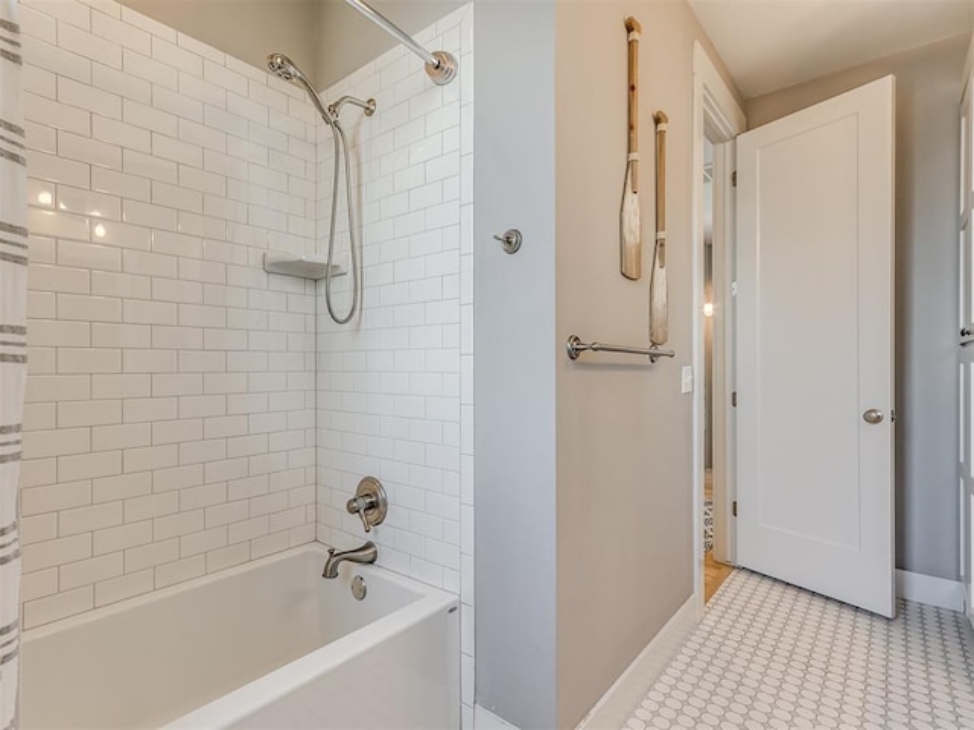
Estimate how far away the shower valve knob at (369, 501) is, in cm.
175.3
